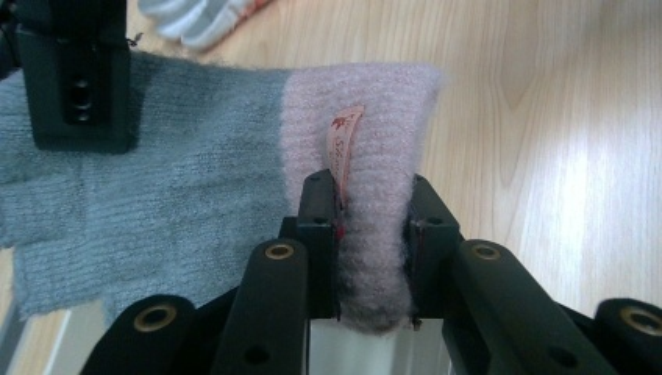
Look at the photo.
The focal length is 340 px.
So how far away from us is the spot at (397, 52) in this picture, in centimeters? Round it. About 28 cm from the camera.
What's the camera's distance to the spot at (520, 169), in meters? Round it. The camera is 0.23 m from the spot at (520, 169).
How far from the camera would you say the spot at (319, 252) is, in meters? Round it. The camera is 0.08 m from the spot at (319, 252).
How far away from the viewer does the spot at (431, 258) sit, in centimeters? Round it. About 8 cm from the camera.
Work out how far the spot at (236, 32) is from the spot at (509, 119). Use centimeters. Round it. Around 27 cm, point to point.
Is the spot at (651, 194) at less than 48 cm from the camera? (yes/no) yes
